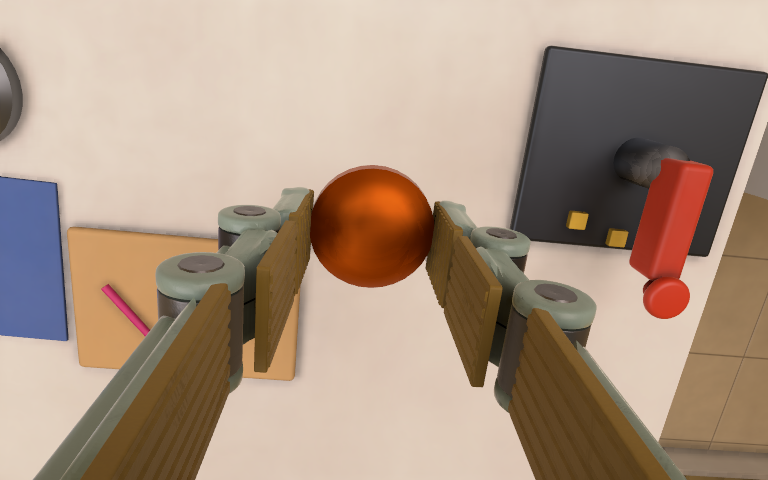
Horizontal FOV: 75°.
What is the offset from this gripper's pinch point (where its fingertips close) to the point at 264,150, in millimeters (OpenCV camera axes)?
(-75, -63, 134)

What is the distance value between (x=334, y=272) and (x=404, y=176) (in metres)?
0.05

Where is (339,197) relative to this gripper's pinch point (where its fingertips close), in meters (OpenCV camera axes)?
(-0.014, -0.021, 0.005)

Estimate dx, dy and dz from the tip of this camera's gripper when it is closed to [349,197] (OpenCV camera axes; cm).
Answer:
(-0.9, -2.1, 0.4)

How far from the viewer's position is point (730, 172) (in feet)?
1.13

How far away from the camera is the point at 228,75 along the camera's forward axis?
1.044 ft

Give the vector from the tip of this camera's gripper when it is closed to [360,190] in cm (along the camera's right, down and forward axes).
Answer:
(-0.5, -2.3, 0.3)

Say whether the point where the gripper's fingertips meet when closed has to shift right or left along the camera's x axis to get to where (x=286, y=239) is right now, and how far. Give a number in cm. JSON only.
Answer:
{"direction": "left", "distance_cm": 2.5}

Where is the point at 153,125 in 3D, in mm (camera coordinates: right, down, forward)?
(-150, -75, 326)

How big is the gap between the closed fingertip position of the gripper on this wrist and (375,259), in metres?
0.01

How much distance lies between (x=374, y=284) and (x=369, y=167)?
0.05 metres

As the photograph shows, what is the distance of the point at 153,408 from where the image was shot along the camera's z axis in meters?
0.07

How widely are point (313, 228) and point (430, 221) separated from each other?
50 millimetres

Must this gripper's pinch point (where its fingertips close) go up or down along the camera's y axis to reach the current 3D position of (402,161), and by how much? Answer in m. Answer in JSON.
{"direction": "up", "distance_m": 0.057}

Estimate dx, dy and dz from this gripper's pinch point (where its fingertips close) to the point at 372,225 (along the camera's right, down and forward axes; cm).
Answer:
(0.0, -0.9, 0.6)

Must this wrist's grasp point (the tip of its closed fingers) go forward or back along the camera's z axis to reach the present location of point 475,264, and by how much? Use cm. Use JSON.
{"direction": "back", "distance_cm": 5.1}

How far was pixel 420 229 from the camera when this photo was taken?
210 mm

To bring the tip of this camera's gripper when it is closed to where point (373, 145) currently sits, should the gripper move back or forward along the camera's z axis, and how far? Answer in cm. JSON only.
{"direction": "forward", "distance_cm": 13.6}

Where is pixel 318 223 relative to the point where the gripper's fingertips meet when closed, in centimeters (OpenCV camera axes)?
(-2.3, -1.0, 0.9)

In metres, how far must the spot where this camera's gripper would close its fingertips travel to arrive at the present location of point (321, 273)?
0.17
